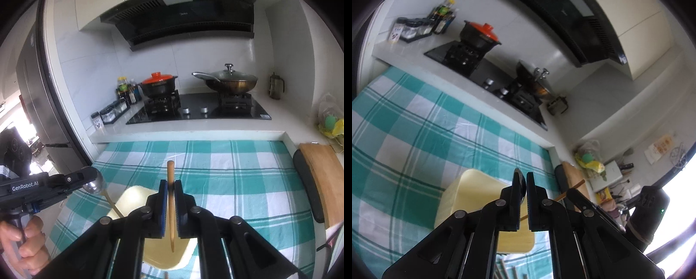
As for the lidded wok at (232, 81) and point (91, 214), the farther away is the lidded wok at (232, 81).
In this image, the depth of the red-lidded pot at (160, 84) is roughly 0.665 m.
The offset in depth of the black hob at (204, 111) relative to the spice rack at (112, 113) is -0.178 m.
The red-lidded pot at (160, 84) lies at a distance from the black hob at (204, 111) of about 0.287 m.
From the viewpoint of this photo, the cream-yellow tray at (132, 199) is 0.254 m away.
